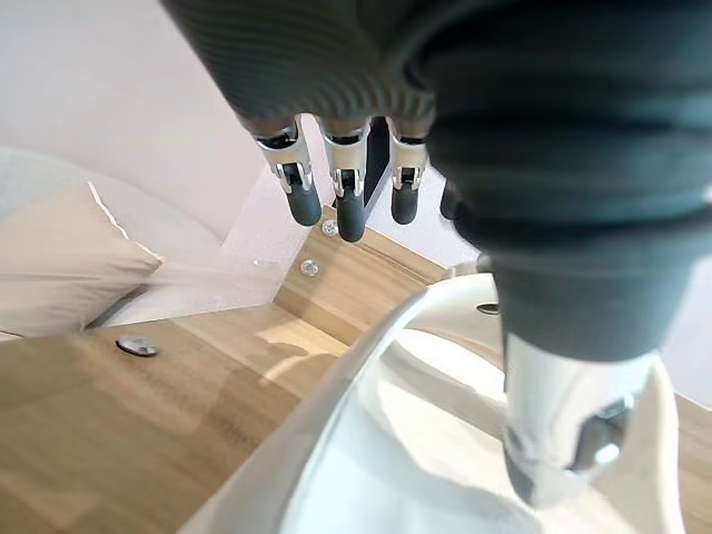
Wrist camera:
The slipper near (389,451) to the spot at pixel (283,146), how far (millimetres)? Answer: ~115 millimetres
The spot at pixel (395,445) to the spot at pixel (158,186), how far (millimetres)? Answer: ~906 millimetres
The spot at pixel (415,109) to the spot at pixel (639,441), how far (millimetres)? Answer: ~154 millimetres
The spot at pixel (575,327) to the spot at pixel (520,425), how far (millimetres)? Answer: ~40 millimetres
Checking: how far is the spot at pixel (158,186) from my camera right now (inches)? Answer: ~31.8 inches
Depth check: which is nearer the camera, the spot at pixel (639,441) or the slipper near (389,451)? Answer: the slipper near (389,451)
